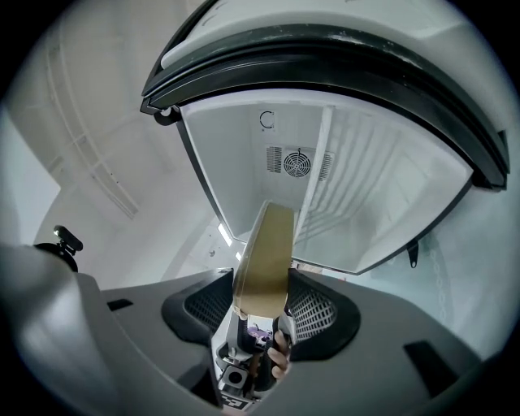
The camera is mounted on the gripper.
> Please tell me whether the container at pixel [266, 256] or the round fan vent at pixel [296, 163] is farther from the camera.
round fan vent
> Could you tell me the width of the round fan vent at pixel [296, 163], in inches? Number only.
3.0
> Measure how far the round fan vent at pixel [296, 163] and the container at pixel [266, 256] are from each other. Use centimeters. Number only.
30.3
